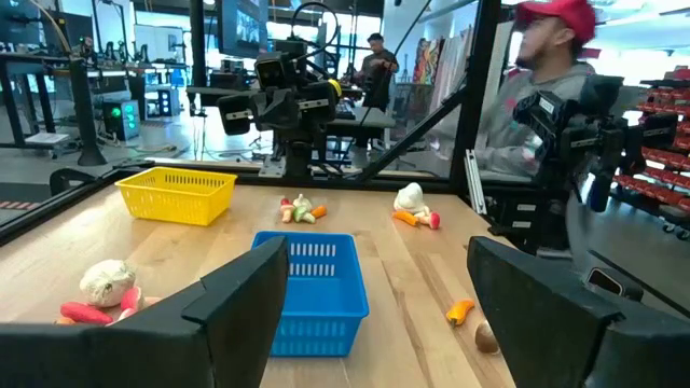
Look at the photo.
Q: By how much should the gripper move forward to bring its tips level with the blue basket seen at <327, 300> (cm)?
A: Approximately 23.1 centimetres.
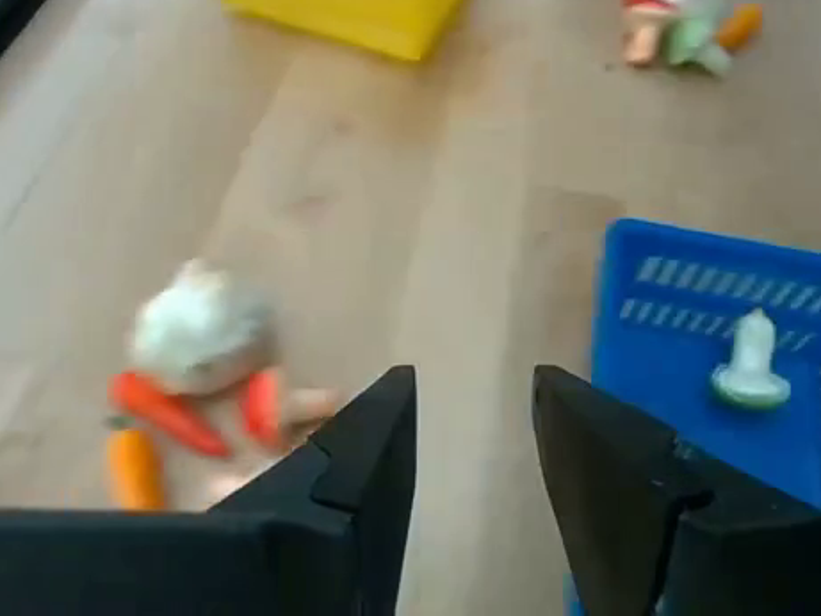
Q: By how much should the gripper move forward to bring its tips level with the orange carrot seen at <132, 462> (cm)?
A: Approximately 7.6 centimetres.
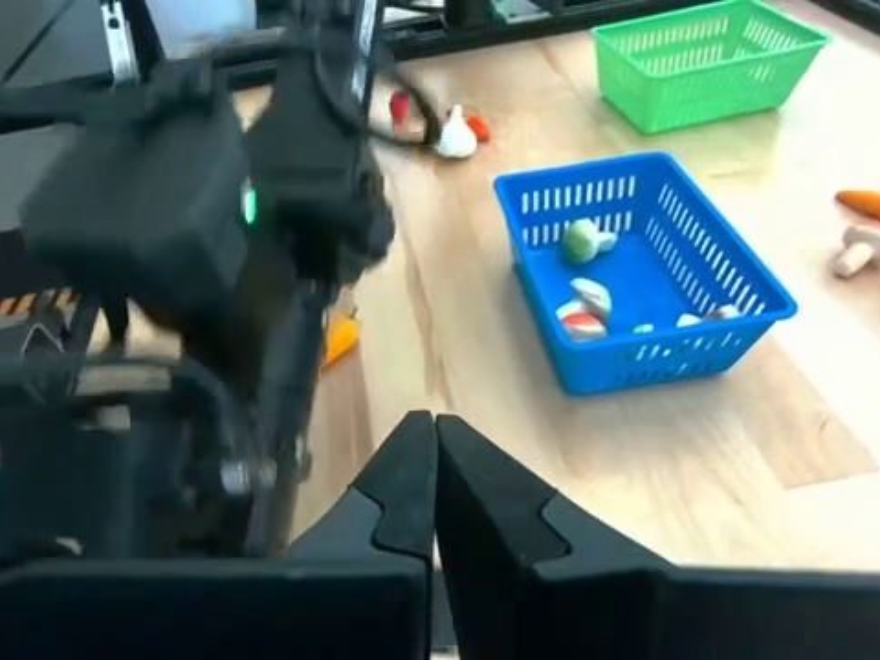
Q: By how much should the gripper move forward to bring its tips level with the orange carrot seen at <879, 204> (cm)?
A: Approximately 30.1 centimetres.
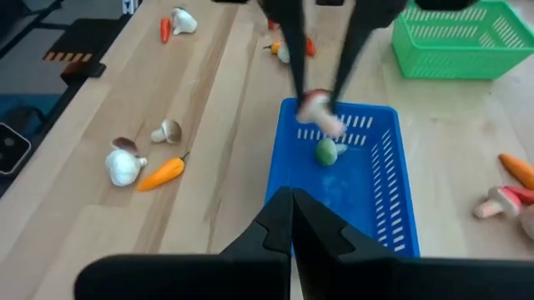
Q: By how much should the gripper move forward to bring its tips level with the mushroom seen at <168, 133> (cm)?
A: Approximately 19.2 centimetres.
